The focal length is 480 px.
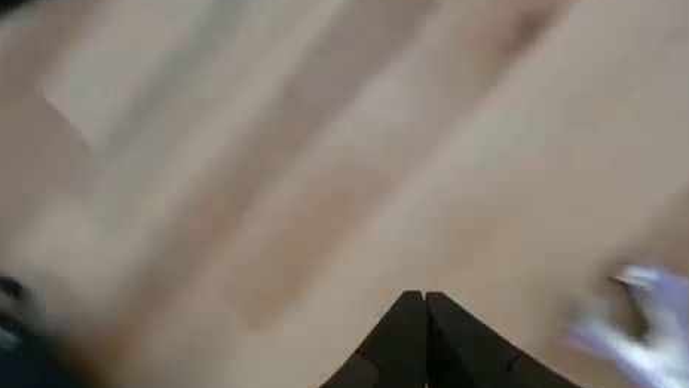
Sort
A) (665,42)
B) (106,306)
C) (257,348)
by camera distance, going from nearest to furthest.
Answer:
1. (665,42)
2. (257,348)
3. (106,306)

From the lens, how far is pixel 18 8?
0.893ft

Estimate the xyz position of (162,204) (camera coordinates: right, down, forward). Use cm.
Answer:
(-9.0, 0.6, 24.8)

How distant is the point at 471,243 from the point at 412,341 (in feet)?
0.456

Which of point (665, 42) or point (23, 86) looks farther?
point (23, 86)

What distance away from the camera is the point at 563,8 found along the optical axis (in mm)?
201

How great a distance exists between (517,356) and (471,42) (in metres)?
0.170

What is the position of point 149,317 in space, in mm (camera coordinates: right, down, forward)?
(-99, 63, 249)

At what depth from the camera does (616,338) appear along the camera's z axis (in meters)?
0.190

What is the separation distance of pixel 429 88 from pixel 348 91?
37mm

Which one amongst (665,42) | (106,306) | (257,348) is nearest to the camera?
(665,42)

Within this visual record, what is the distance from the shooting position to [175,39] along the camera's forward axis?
0.814ft

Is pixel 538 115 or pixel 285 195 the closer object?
pixel 538 115

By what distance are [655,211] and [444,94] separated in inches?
3.99

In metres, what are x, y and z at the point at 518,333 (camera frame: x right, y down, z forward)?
(0.076, 0.061, 0.202)

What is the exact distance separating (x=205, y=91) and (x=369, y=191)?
95mm

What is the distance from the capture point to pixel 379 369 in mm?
67

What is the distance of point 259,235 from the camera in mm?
234

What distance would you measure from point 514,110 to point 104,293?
22.2 centimetres

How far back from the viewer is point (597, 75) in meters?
0.197

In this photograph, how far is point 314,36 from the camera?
23.0 cm

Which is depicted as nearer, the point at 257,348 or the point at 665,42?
the point at 665,42

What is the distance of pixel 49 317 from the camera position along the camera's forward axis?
0.264 meters
